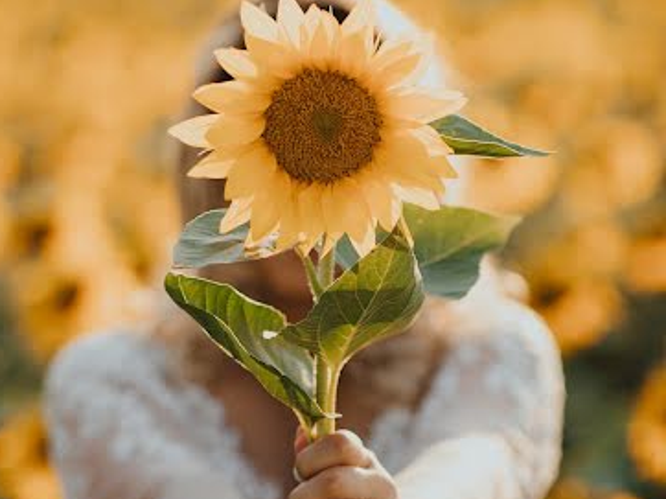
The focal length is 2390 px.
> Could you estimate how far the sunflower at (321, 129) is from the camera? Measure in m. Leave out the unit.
1.34
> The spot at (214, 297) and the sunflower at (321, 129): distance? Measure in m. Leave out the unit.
0.11
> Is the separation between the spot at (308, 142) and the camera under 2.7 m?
yep
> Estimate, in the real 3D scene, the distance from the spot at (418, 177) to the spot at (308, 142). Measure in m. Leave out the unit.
0.07
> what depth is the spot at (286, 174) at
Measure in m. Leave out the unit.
1.35
